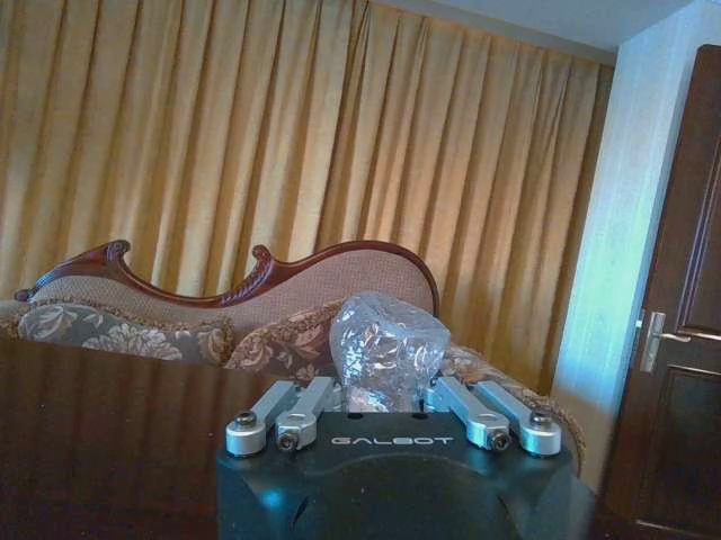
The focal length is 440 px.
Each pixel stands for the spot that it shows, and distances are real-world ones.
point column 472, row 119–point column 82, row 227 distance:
2164 mm.
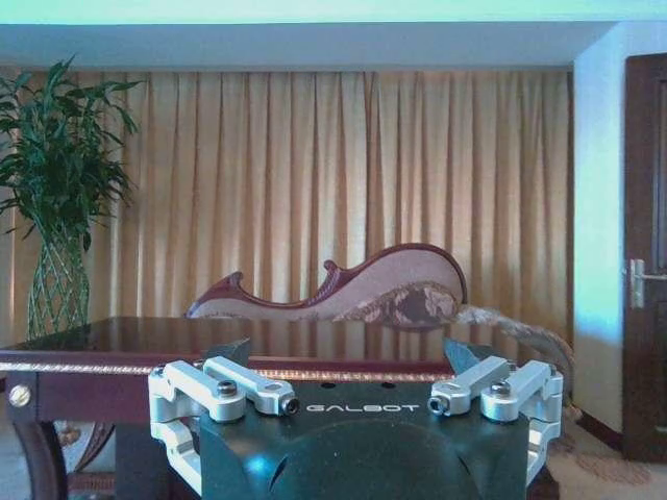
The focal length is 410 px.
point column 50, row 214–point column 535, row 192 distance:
3159 mm.
